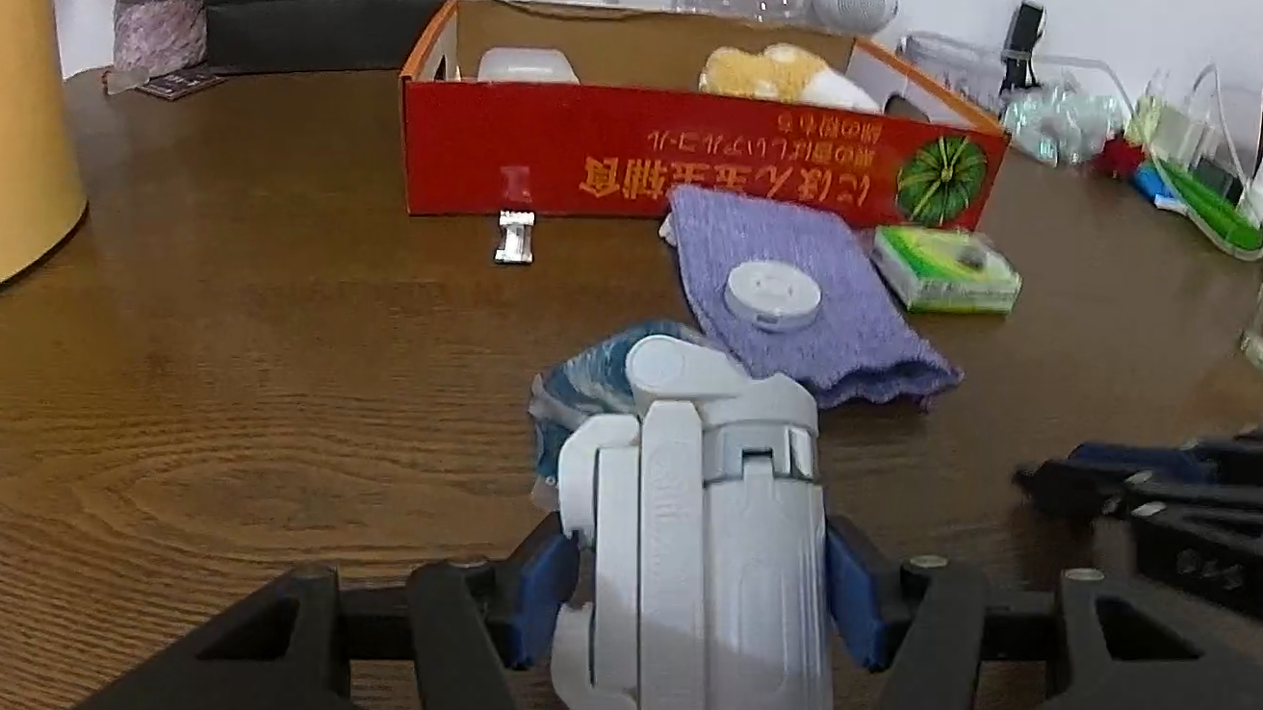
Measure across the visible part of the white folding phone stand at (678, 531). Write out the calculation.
Actual size ≈ 4.9 cm
Edges: (567, 531), (824, 531)
Size in pixels = 824 - 567 = 257 px
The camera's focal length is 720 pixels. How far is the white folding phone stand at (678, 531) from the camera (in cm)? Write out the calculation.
Depth = focal length · actual size / size in pixels = 720 · 4.9 / 257 = 13.7 cm
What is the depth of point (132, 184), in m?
0.32
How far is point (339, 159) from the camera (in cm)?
37.0
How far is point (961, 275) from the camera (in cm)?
32.5
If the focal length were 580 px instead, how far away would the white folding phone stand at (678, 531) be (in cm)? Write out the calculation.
Depth = focal length · actual size / size in pixels = 580 · 4.9 / 257 = 11.1 cm
